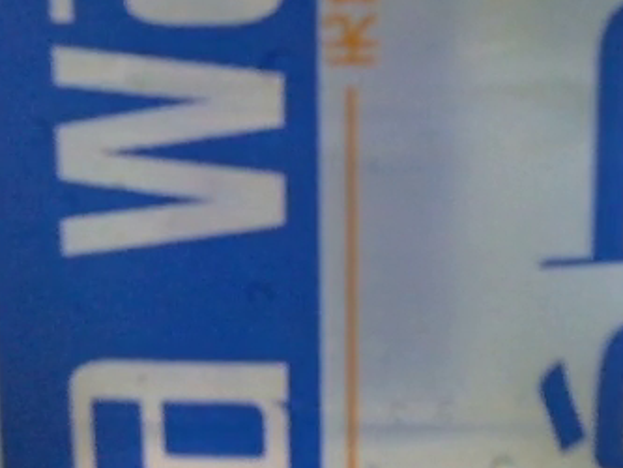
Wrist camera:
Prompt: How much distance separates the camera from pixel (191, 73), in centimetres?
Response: Maybe 5.0 cm.

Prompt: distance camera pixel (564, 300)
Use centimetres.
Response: I'd estimate 5.4 cm.

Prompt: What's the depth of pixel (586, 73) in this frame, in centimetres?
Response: Estimated at 5.1 cm.

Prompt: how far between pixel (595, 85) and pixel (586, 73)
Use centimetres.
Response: About 0.1 cm, straight-line.

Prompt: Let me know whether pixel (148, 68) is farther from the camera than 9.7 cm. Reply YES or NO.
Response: NO

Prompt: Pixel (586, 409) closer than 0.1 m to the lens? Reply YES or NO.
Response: YES

